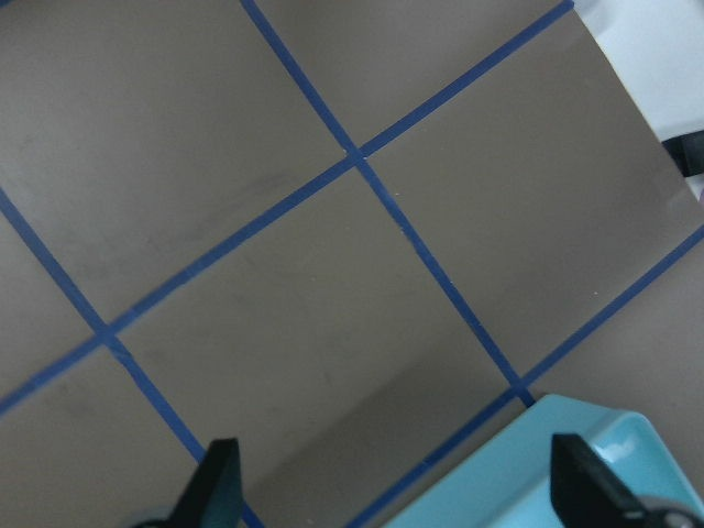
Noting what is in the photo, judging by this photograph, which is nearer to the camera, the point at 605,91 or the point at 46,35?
the point at 46,35

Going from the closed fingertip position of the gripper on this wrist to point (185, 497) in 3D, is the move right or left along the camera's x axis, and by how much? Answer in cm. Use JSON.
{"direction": "left", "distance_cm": 5.0}

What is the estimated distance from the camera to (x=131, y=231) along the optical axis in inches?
15.43

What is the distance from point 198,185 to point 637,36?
422mm

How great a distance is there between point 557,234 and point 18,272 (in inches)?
16.98

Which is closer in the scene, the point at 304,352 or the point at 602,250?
the point at 304,352

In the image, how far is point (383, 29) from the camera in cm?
42.2

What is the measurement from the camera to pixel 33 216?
38.2 centimetres

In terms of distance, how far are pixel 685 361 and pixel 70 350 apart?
0.518 meters

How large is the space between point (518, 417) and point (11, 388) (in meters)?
0.397

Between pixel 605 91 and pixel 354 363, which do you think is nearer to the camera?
pixel 354 363

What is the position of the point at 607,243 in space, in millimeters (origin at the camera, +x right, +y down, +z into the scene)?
(222, -18, 449)

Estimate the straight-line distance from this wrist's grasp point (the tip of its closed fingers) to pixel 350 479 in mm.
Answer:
280

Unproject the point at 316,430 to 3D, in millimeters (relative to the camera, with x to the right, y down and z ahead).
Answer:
(-31, 134, 411)

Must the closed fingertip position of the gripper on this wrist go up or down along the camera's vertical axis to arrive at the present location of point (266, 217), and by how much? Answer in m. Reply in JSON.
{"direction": "up", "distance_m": 0.095}

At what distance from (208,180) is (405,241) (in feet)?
0.540

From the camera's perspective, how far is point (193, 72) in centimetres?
39.9

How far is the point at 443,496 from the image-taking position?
1.243ft

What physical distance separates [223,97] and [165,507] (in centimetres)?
32.3

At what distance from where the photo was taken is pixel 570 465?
0.131 metres

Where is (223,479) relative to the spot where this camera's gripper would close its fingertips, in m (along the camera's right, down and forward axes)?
(-0.045, -0.004, -0.032)

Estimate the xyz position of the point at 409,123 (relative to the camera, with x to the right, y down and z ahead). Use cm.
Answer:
(4.6, -11.6, 42.5)

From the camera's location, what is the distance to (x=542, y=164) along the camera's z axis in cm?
44.1

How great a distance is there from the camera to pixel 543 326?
0.439m

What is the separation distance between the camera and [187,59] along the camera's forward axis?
39.8cm
